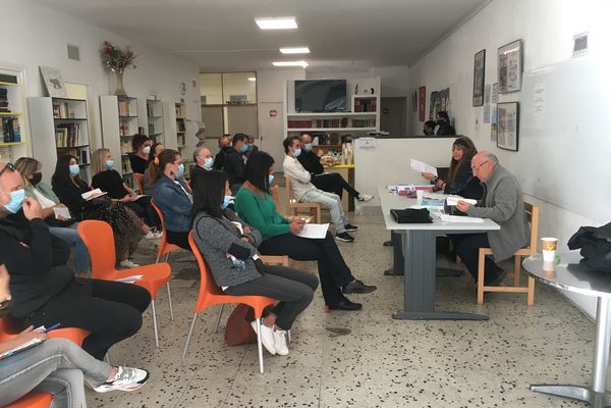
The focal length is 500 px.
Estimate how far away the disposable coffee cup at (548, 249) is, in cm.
241.0
